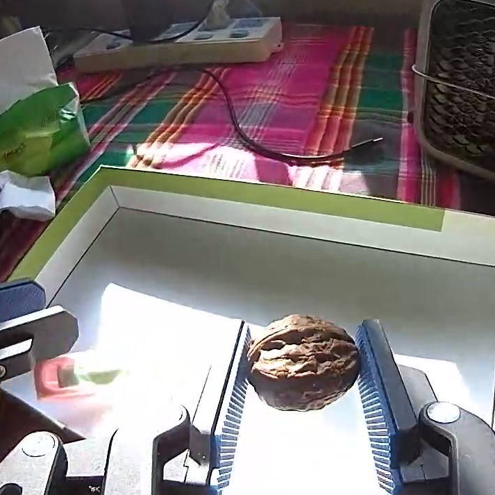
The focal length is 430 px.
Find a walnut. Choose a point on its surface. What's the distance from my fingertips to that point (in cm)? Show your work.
Where the fingertips would meet: pixel (300, 343), depth ≈ 12.9 cm
Walnut: pixel (303, 360), depth ≈ 10.2 cm
Forward = object depth - fingertip depth = 10.2 - 12.9 = -2.7 cm
Right of the fingertips ≈ 0.1 cm
Down from the fingertips ≈ -0.3 cm
Total distance = √(forward² + right² + down²) = √((-2.7)² + 0.1² + (-0.3)²) = 2.7 cm
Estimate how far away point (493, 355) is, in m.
0.173
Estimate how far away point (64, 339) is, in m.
0.137
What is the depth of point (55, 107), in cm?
31.0
